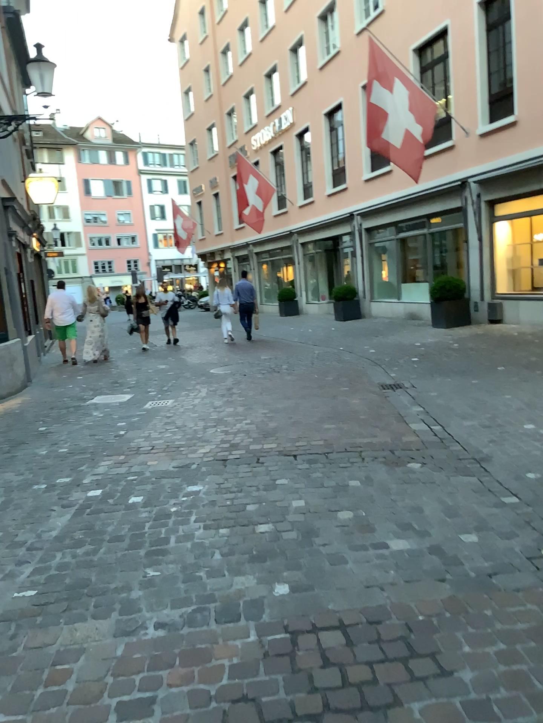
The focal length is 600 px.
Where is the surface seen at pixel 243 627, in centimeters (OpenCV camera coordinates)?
(-10, 105, 232)

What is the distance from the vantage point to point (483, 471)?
387cm

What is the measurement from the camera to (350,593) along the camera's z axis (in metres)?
2.51

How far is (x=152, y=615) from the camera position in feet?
8.04

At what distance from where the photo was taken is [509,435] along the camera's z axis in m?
4.60

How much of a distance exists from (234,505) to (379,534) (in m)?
0.93

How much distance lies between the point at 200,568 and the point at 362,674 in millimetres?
1053

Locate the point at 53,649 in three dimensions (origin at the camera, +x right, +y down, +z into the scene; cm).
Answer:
(-82, 113, 229)

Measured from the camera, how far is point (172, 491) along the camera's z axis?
3934mm

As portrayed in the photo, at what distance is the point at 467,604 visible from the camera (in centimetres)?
237

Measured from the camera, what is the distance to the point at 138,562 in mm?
2943

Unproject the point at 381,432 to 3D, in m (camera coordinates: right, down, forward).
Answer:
(0.92, 0.65, 4.98)

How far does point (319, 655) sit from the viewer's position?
2.11 meters

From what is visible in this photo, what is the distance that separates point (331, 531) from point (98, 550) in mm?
1208

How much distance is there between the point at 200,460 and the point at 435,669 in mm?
2833

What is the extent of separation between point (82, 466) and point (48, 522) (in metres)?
1.12

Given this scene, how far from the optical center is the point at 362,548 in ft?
9.59
